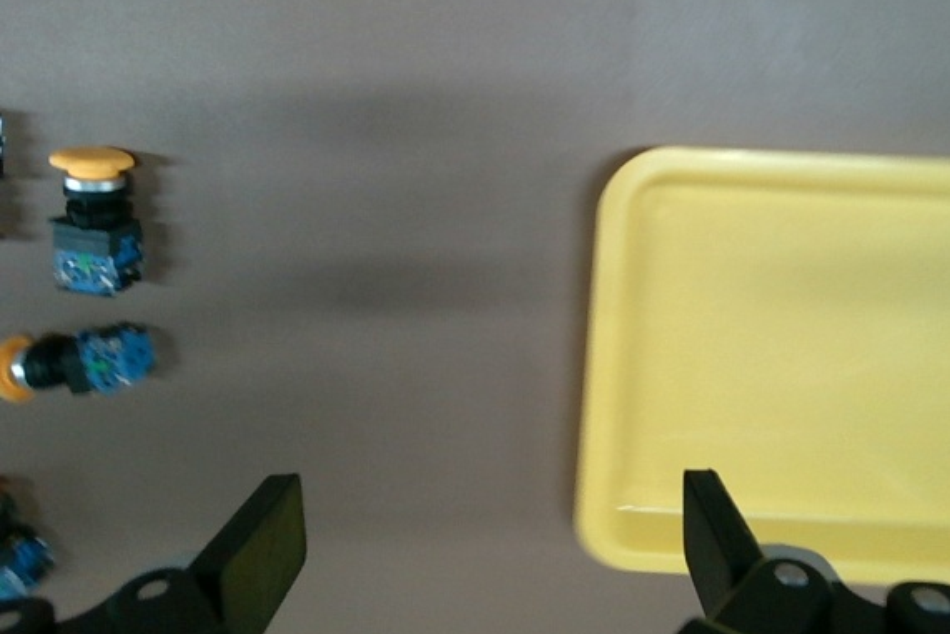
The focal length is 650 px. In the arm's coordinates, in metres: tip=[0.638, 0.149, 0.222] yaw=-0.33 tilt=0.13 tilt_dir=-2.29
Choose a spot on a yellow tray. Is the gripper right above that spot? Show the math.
Yellow tray: pixel (829, 330)
Going straight down, the gripper lands at: (532, 260)
Gap right in the image ~ 0.178 m
Gap up in the image ~ -0.045 m
Image right, in the arm's axes = (cos(yaw), sin(yaw)) = (cos(-0.33), sin(-0.33)) = (0.946, -0.324)
Image up, in the arm's axes = (-sin(yaw), cos(yaw)) = (0.324, 0.946)
Move = gap right * image right + gap up * image up = 0.178 * (0.946, -0.324) + (-0.045) * (0.324, 0.946) = (0.154, -0.100) m
New position = tip + move = (0.638, 0.149) + (0.154, -0.100) = (0.792, 0.049) m
Distance to move = sqrt(0.154**2 + (-0.100)**2) = 0.184 m
Lined up (within 0.02 m)? 0.184 >= 0.02, so no
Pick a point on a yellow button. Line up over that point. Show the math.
Yellow button: pixel (87, 163)
Going straight down, the gripper lands at: (532, 260)
Gap right in the image ~ -0.239 m
Gap up in the image ~ 0.063 m
Image right, in the arm's axes = (cos(yaw), sin(yaw)) = (cos(-0.33), sin(-0.33)) = (0.946, -0.324)
Image up, in the arm's axes = (-sin(yaw), cos(yaw)) = (0.324, 0.946)
Move = gap right * image right + gap up * image up = -0.239 * (0.946, -0.324) + 0.063 * (0.324, 0.946) = (-0.206, 0.137) m
New position = tip + move = (0.638, 0.149) + (-0.206, 0.137) = (0.432, 0.286) m
Distance to move = sqrt((-0.206)**2 + 0.137**2) = 0.247 m
Lined up before the move (within 0.02 m)? 0.247 >= 0.02, so no
